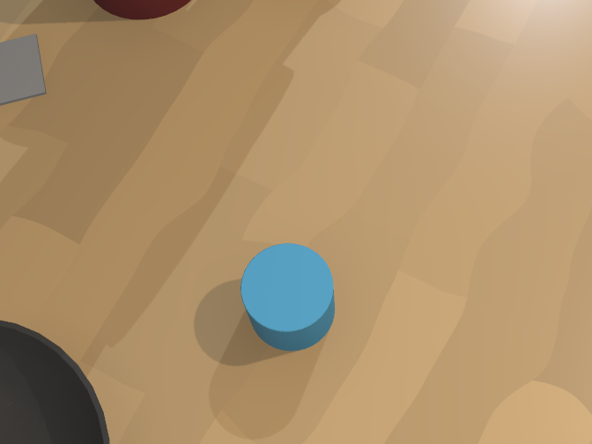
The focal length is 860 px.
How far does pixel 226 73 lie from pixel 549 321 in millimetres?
248

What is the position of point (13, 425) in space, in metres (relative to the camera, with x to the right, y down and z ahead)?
(-0.153, 0.111, 0.463)

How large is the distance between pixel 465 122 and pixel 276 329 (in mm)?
183

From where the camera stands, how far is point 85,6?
573mm

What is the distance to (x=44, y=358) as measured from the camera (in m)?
0.45

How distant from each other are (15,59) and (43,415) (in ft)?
0.77

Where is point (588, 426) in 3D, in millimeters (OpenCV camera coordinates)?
(153, 107, 448)

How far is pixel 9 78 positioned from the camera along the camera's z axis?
1.810 feet

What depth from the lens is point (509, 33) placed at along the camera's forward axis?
0.54m

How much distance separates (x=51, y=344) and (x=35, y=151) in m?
0.15

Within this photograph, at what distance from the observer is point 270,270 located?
45.0 cm

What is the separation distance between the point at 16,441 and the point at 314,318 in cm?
17.6

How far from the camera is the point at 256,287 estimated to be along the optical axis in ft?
1.46

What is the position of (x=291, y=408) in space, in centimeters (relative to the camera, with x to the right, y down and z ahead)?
(-0.3, 10.1, 46.2)

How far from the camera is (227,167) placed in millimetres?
520

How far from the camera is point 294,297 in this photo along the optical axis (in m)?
0.44

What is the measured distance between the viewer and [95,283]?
1.629 feet
